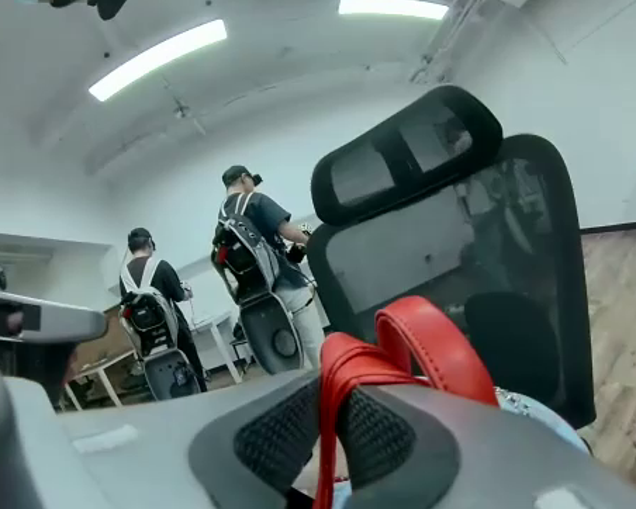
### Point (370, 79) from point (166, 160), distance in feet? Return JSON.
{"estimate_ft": 10.4}

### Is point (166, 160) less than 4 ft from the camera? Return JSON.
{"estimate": false}

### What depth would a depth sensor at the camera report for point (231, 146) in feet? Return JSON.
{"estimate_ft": 8.6}

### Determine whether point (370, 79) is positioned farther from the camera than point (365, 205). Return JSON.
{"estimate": true}

